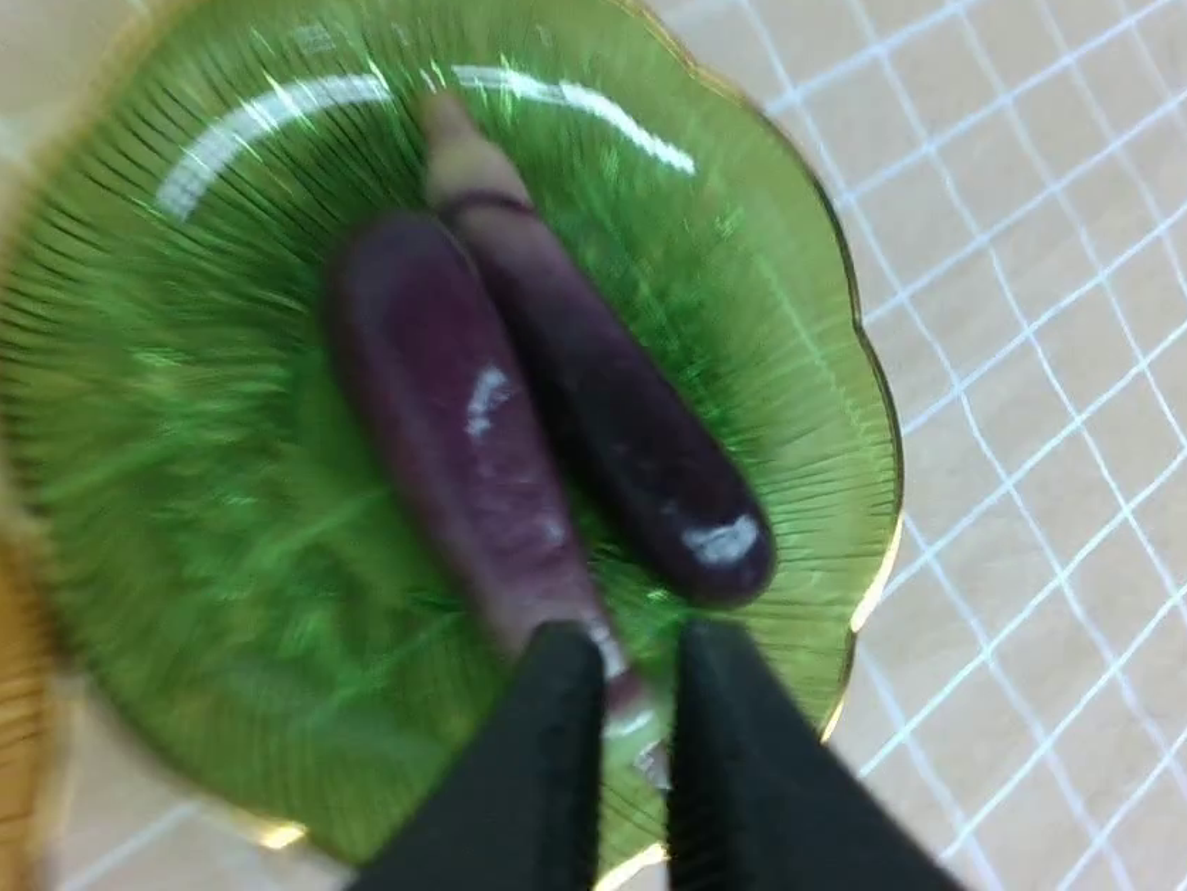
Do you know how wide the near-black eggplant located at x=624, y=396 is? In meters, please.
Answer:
0.028 meters
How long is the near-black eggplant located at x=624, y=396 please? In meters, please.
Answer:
0.152 meters
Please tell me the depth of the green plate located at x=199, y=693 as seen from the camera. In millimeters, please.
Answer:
297 millimeters
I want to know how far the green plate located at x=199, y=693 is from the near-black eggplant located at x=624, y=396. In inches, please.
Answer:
4.9 inches
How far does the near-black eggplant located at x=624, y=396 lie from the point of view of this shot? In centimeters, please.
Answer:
32.9 centimeters
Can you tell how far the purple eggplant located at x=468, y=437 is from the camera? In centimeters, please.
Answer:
30.7 centimeters
